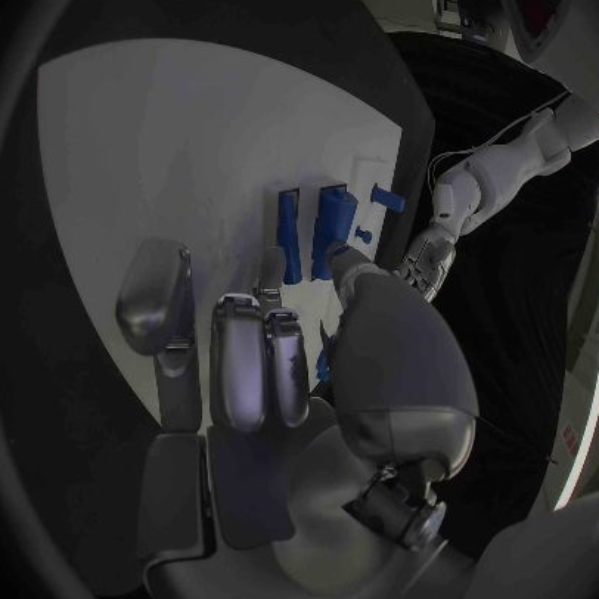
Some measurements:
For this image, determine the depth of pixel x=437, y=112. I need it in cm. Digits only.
76.7
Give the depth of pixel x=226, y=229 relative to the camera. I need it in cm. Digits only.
11.3
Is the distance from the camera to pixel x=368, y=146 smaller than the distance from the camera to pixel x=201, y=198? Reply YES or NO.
NO
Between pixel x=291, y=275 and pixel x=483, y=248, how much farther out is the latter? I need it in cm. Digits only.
41.2
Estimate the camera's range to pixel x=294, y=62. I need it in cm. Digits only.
9.3
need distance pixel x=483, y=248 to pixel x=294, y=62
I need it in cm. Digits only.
84.8
